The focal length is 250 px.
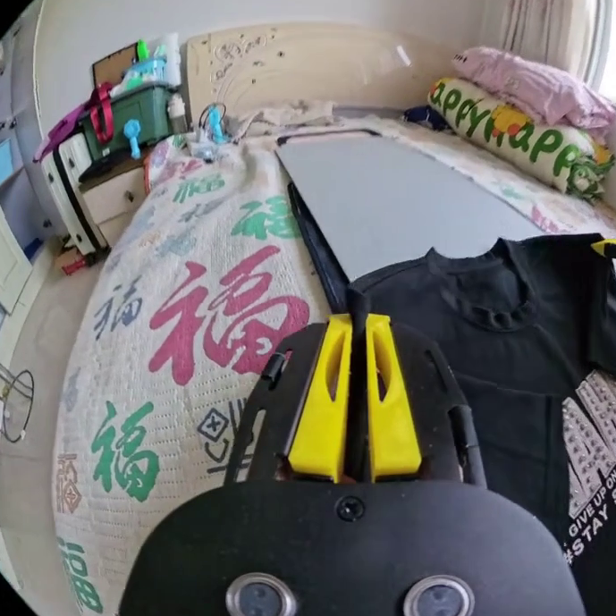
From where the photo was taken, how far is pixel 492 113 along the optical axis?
0.765 m

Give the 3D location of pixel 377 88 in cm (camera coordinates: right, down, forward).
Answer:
(36.6, -139.8, 119.1)

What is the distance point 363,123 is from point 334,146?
563 millimetres

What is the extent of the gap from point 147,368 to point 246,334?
12.3cm

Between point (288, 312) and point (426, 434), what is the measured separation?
0.227 metres

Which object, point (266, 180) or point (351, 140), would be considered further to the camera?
point (351, 140)

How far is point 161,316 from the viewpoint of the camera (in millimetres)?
301

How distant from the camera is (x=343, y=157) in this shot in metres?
0.624

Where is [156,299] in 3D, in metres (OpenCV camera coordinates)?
(-0.213, -0.011, 0.323)

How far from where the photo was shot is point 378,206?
1.325 feet

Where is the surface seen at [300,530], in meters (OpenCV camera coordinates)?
(-0.004, 0.047, 0.042)

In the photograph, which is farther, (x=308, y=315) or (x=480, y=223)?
(x=480, y=223)

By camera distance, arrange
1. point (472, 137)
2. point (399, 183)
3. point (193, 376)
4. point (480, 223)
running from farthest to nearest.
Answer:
point (472, 137) → point (399, 183) → point (480, 223) → point (193, 376)

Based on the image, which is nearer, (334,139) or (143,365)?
(143,365)

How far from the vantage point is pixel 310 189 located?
470mm

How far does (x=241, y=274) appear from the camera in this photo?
33.4 centimetres

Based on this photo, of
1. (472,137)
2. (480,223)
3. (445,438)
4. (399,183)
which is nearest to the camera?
(445,438)

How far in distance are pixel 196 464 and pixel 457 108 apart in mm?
1666

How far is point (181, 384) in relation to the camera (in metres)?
0.234

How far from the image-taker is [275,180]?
0.548 meters

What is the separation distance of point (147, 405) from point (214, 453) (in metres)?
0.094

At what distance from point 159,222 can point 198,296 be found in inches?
12.09

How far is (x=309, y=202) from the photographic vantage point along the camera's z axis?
1.413 ft
